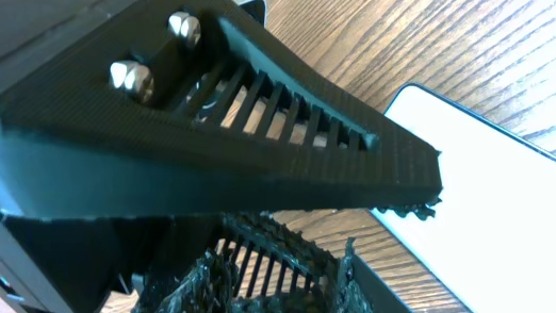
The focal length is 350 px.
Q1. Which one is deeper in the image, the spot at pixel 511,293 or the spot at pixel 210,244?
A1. spot at pixel 511,293

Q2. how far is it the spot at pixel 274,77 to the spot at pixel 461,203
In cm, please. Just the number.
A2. 14.1

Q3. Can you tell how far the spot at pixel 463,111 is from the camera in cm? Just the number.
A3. 17.9

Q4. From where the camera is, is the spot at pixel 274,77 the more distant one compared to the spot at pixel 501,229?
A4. nope

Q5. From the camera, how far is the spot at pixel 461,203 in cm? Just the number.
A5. 17.6

